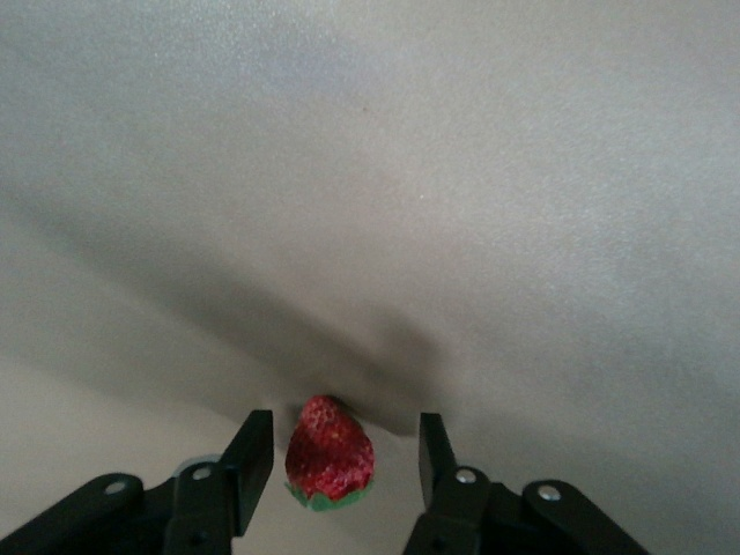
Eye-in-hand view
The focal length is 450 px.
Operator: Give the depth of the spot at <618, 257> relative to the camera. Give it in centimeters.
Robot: roughly 14.2 cm
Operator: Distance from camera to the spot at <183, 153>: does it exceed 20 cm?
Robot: no
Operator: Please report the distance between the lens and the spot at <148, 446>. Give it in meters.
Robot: roughly 0.175 m
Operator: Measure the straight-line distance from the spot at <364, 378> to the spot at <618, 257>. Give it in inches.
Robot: roughly 3.7 in
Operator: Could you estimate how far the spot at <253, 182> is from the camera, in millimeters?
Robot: roughly 143 mm
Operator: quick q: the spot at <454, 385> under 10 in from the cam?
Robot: yes
